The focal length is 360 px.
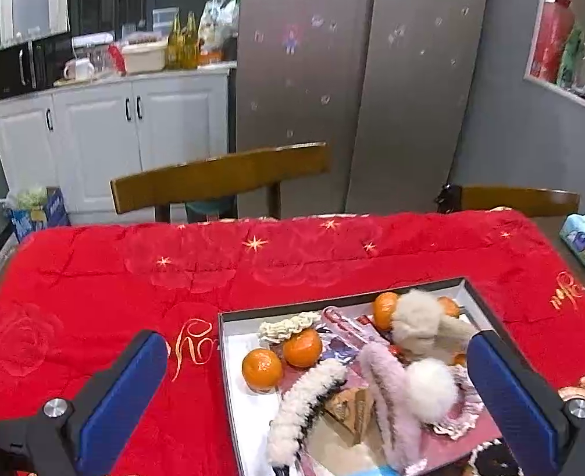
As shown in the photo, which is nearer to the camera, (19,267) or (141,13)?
(19,267)

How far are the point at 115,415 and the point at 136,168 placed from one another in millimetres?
1779

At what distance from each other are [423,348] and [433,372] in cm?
6.9

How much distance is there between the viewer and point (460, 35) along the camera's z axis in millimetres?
1065

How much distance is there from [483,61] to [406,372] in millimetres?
1359

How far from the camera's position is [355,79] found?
1.15 meters

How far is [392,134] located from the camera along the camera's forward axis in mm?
1287

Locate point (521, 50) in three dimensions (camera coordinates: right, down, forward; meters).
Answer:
(0.802, -0.663, 0.941)

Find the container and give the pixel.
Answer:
(235,411)

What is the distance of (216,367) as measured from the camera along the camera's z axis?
350 millimetres

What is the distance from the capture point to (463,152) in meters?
1.38

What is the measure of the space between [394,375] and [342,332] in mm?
99

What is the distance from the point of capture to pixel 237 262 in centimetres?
49.2

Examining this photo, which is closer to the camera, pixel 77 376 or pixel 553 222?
pixel 77 376

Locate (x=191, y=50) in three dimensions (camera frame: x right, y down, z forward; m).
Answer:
(-0.482, -0.856, 1.434)

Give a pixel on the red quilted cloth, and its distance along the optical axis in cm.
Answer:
(84, 294), 41.5 cm

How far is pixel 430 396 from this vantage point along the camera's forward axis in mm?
258

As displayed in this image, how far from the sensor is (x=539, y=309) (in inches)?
16.73
